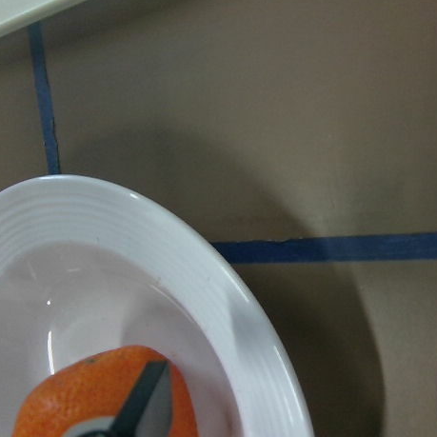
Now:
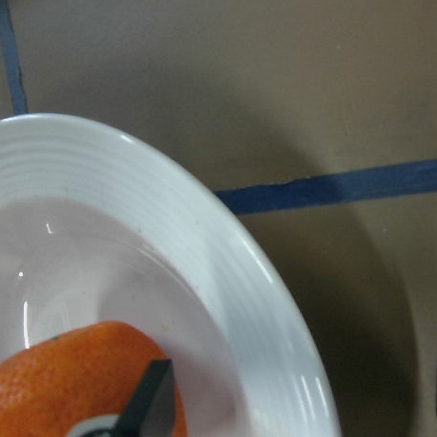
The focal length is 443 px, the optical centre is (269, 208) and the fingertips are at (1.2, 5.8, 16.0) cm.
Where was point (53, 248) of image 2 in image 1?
[79, 280]
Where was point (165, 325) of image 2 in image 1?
[175, 350]
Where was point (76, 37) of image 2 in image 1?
[105, 100]
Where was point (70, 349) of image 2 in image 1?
[114, 370]
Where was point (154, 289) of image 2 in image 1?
[168, 321]
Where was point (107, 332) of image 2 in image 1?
[140, 356]
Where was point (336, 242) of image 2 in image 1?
[321, 293]
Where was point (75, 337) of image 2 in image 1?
[115, 359]
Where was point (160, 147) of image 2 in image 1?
[176, 211]
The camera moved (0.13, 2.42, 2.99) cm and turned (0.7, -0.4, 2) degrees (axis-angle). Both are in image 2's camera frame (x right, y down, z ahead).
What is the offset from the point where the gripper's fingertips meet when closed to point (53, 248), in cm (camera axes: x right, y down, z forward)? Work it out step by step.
Match in image 1: (79, 280)
Lens distortion: small
Corrected for the turn = (79, 280) rotated by (-0.7, 0.4, -2) degrees = (85, 292)
Shift in y = 292 - 248 = 44 px
Pixels from centre = 292 - 208 = 84 px
Depth = (focal length * move down - pixels from centre * move ahead) / shift = (443 * 2.42 - 84 * 2.99) / 44 = (1072.06 - 251.16) / 44 = 820.9 / 44 = 18.7 cm
Right of the camera = (x - centre x) * depth / focal length = (53 - 269) * 18.7 / 443 = -9.1 cm
Down from the camera = (y - centre y) * depth / focal length = (248 - 208) * 18.7 / 443 = 1.7 cm
Offset = (right, down, depth) - fingertips = (-9.1, 1.7, 18.7) - (1.2, 5.8, 16.0) = (-10.3, -4.1, 2.7) cm
Between the fingers? no
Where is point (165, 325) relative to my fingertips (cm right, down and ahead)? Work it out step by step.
Match in image 1: (175, 350)
Lens distortion: small
Corrected for the turn = (175, 350) rotated by (-0.7, 0.4, -2) degrees = (183, 359)
Shift in y = 359 - 325 = 34 px
Pixels from centre = 359 - 208 = 151 px
Depth = (focal length * move down - pixels from centre * move ahead) / shift = (443 * 2.42 - 151 * 2.99) / 34 = (1072.06 - 451.49) / 34 = 620.57 / 34 = 18.3 cm
Right of the camera = (x - centre x) * depth / focal length = (165 - 269) * 18.3 / 443 = -4.3 cm
Down from the camera = (y - centre y) * depth / focal length = (325 - 208) * 18.3 / 443 = 4.8 cm
Offset = (right, down, depth) - fingertips = (-4.3, 4.8, 18.3) - (1.2, 5.8, 16.0) = (-5.5, -1.0, 2.3) cm
Between the fingers? no
